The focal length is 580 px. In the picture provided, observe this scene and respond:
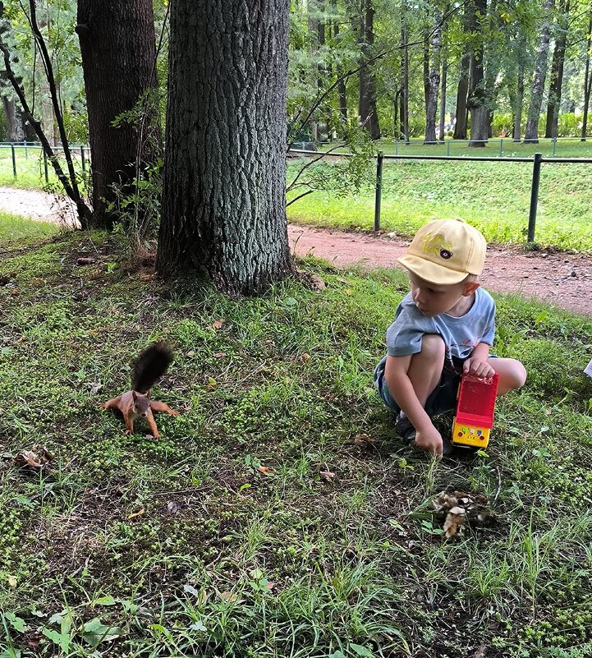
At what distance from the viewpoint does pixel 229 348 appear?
3.50 meters

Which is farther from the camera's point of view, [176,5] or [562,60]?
[562,60]

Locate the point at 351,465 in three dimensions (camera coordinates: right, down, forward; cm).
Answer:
(25, 63, 269)

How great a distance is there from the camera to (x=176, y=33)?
3682mm

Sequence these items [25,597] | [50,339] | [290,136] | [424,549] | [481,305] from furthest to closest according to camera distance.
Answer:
[290,136] → [50,339] → [481,305] → [424,549] → [25,597]

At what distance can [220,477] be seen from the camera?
2537mm

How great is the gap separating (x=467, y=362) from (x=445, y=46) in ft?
11.5

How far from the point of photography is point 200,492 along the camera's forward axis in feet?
7.98

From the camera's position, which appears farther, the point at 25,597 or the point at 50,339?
the point at 50,339

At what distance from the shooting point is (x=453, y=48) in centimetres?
504

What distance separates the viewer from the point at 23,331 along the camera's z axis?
3.73 meters

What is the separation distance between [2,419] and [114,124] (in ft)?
9.61

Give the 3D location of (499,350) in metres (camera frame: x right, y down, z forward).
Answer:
(1.33, 0.14, 3.80)

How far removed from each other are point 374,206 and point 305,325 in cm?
819

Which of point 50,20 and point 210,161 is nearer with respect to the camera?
point 210,161

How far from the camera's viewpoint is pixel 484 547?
87.6 inches

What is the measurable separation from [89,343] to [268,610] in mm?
2213

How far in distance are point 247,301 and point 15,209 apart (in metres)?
8.58

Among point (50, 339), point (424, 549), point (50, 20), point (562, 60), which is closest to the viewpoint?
point (424, 549)

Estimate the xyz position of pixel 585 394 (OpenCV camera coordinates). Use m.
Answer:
(1.75, 0.40, 3.53)

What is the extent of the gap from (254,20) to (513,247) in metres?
5.24

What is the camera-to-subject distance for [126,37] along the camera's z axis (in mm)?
5441

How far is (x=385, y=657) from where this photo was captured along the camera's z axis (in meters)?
1.77
